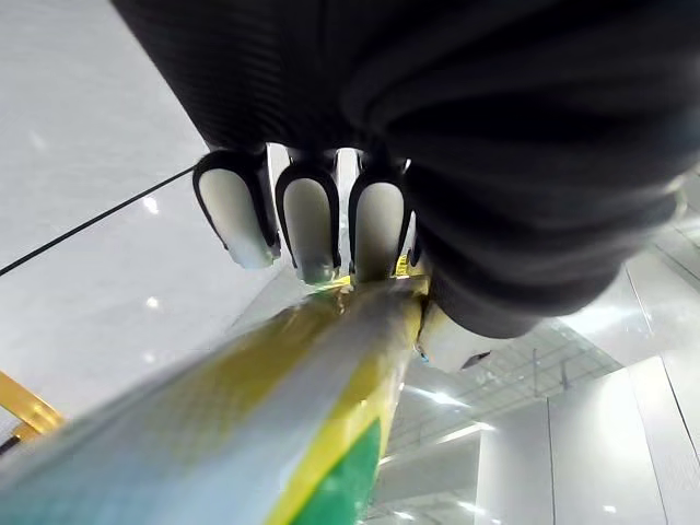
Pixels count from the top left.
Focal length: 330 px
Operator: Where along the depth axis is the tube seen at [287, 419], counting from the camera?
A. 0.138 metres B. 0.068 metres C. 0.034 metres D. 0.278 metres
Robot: B
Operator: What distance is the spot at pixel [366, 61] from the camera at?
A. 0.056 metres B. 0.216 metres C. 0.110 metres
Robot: A
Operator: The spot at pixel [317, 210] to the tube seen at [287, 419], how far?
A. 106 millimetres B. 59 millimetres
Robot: B
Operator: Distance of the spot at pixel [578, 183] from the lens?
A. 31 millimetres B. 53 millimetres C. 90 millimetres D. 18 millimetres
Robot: B
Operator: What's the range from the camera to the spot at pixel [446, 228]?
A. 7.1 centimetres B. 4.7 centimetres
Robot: A
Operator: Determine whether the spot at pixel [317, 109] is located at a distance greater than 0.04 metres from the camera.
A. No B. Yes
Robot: B
